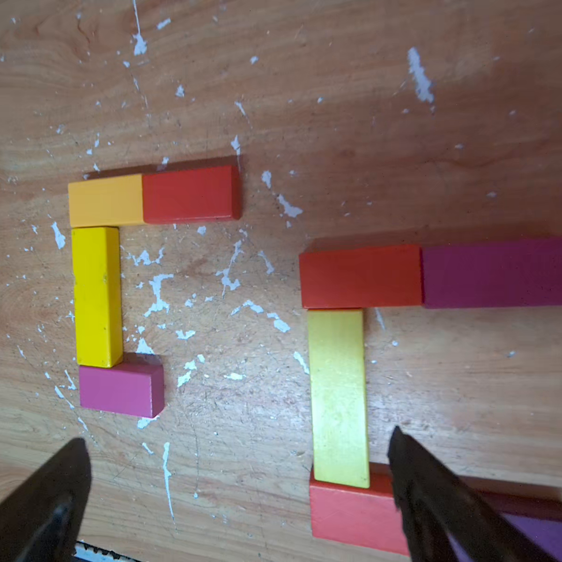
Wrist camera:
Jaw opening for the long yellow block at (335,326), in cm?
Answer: 2.8cm
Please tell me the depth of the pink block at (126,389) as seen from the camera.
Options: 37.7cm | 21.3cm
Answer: 21.3cm
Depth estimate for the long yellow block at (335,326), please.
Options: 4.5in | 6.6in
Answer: 6.6in
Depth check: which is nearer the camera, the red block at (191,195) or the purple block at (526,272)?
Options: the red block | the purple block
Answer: the purple block
